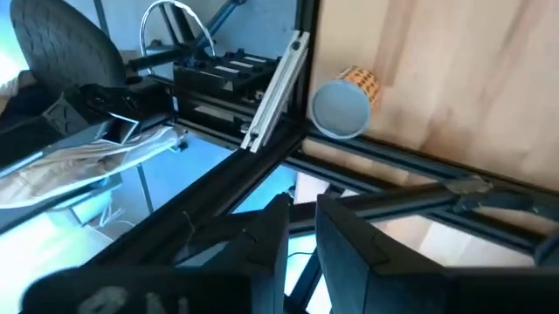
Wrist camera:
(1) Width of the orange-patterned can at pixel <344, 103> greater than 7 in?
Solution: nope
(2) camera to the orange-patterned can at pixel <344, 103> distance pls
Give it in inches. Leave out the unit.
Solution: 11.7
